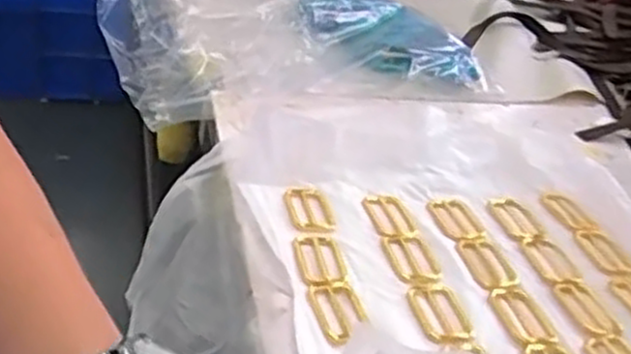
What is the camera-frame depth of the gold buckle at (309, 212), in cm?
54.7
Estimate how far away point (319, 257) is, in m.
0.500
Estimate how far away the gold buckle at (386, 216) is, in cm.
55.4
